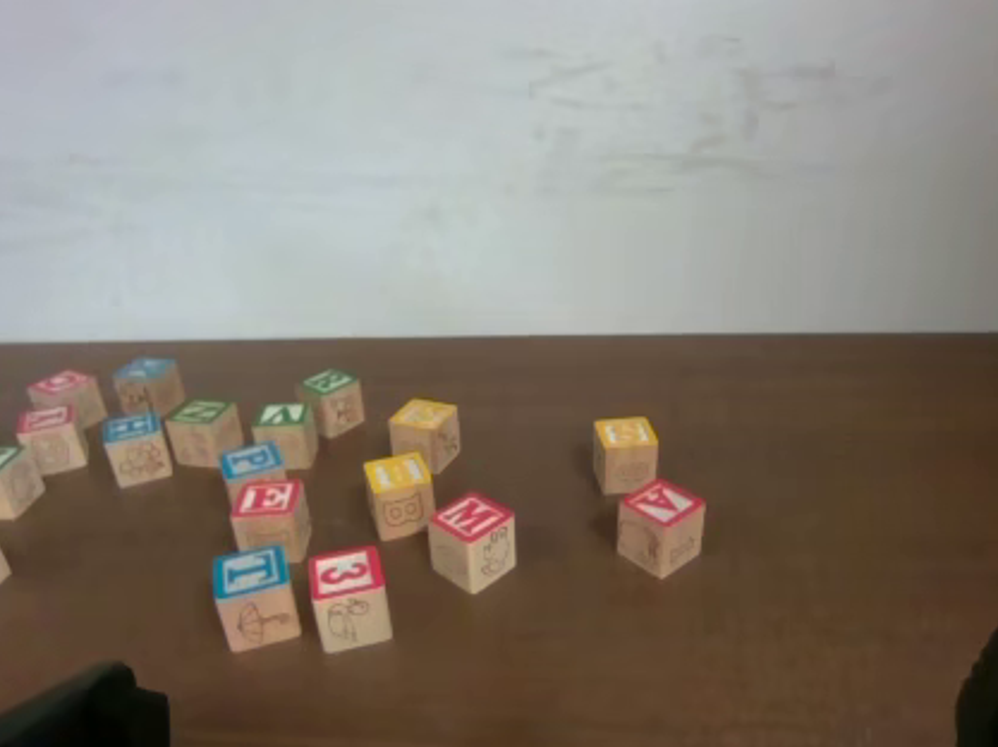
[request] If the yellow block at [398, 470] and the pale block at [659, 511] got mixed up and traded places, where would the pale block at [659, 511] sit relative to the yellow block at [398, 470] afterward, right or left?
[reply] left
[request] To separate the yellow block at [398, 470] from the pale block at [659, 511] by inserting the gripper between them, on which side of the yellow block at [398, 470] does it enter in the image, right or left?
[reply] right
